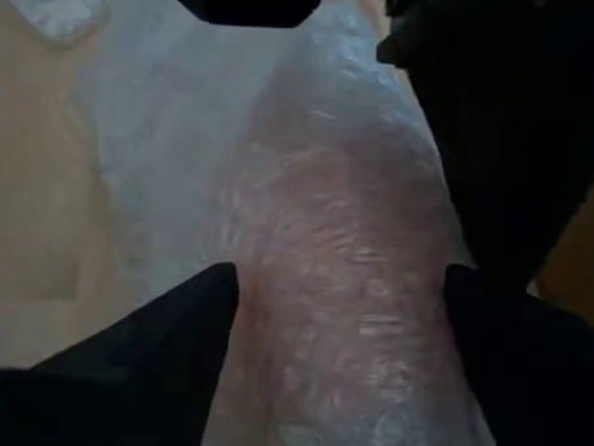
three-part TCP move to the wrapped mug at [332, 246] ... Left: 0.000 meters; up: 0.006 meters; forward: 0.009 meters.
